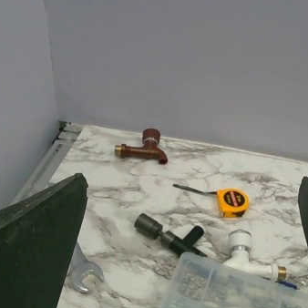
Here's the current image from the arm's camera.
How far in front of the tool tip does the black fitting at <169, 233> sit along the gripper's pointing direction, ignoring sideways offset (cm)? Leave out the unit. -> 17
What is the Euclidean distance from the gripper fingertips to the white pipe fitting at <243, 252> (cm)? Leave out the unit. -> 44
Measured only along the gripper's pointing direction, how far away from the fingertips is the wrench at <79, 268> (cm)? Leave out the unit. -> 11
Which direction and how far sideways to align the fingertips with the black fitting at <169, 233> (cm)? Leave out the unit. Positive means right. -> -5
